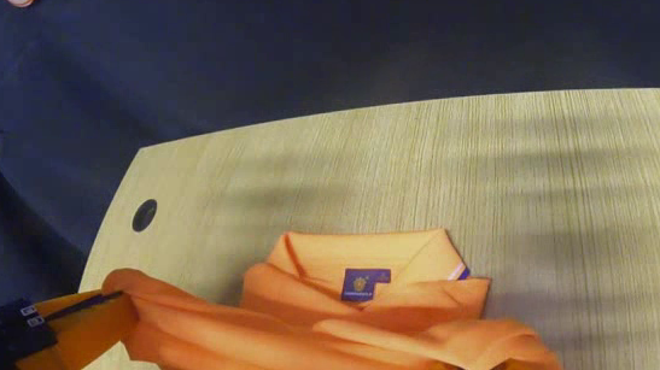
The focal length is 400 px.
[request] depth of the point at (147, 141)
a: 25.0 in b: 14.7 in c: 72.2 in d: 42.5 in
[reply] a
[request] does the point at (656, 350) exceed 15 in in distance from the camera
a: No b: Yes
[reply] a
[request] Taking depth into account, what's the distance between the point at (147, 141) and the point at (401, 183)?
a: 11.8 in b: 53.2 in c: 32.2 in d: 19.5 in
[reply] d
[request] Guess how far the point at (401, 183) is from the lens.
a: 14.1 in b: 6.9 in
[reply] a
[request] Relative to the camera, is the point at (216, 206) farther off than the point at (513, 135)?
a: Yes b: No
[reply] a
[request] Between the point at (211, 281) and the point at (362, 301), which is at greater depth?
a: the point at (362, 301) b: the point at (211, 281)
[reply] b
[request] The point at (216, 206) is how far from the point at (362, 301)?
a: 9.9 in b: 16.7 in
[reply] a
